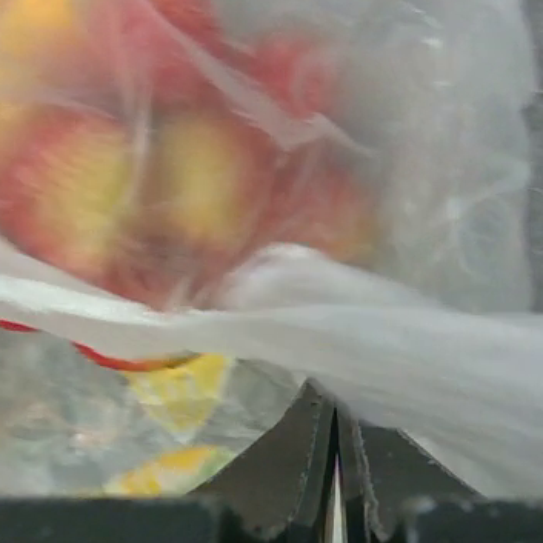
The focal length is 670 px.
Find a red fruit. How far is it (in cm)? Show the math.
Pixel: (294, 63)
Endpoints: (251, 76), (337, 76)
Apparent size = 337 - 251 = 86 px
Real size ~ 2.8 cm
Distance = focal length * real size / apparent size = 670 * 2.8 / 86 = 21.8 cm
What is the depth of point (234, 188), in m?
0.203
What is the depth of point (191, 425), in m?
0.247
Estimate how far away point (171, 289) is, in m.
0.195
